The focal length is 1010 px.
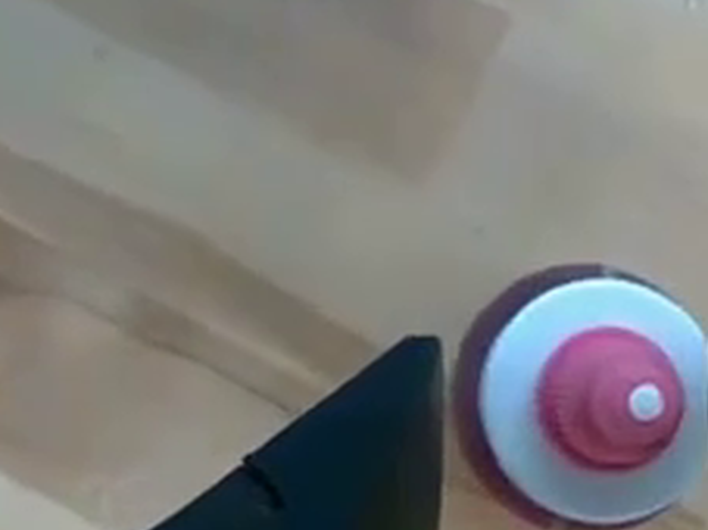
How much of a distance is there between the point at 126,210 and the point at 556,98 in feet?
0.303

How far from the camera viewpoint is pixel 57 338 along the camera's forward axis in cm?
21.6

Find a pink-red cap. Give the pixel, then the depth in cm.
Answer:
[584, 394], 9.2 cm

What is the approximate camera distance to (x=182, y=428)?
21.1 centimetres

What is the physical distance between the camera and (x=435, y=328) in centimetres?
20.7

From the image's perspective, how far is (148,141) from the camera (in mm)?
219

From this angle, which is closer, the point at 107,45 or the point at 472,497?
the point at 472,497

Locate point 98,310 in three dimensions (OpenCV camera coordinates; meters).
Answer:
(-0.051, 0.009, 0.216)

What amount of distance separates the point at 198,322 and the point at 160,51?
58 mm

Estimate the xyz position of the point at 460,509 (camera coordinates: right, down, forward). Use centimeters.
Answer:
(2.1, 4.8, 20.2)

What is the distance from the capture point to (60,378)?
215 millimetres

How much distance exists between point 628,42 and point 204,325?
10.6 cm

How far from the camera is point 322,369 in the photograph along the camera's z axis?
20.9 centimetres

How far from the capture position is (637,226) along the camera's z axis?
20.5 centimetres

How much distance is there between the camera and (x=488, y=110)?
0.694 ft
